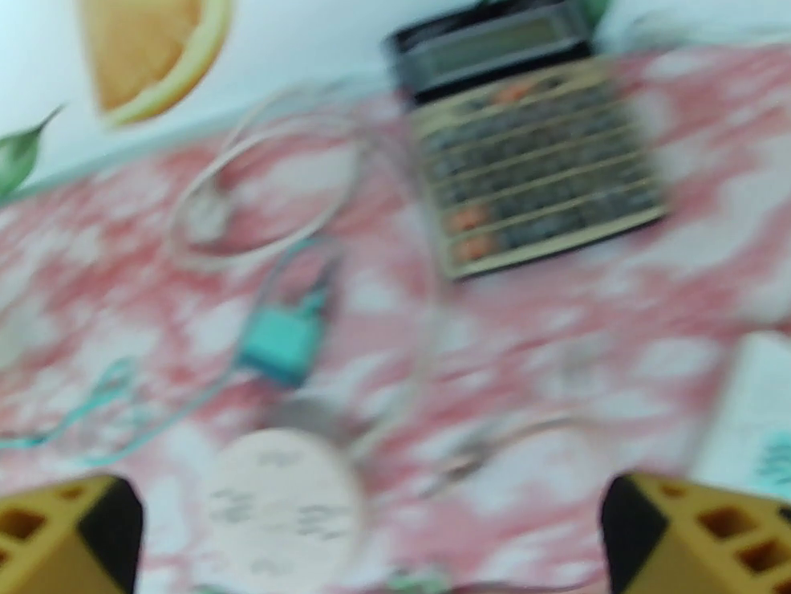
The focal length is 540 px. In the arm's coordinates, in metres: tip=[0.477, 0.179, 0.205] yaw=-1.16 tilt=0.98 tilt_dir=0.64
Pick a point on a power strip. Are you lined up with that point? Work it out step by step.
Power strip: pixel (769, 439)
Where the gripper would land if lowered straight down: (497, 508)
Offset right in the image: about 0.151 m
Offset up in the image: about 0.009 m
Image right, in the arm's axes = (cos(yaw), sin(yaw)) = (cos(-1.16), sin(-1.16)) = (0.399, -0.917)
Image up, in the arm's axes = (-sin(yaw), cos(yaw)) = (0.917, 0.399)
Move = offset right * image right + offset up * image up = 0.151 * (0.399, -0.917) + 0.009 * (0.917, 0.399) = (0.069, -0.135) m
Target = tip + move = (0.477, 0.179) + (0.069, -0.135) = (0.546, 0.044) m
Distance to move = sqrt(0.069^2 + (-0.135)^2) = 0.152 m
Lined up (within 0.02 m)? 0.152 >= 0.02, so no
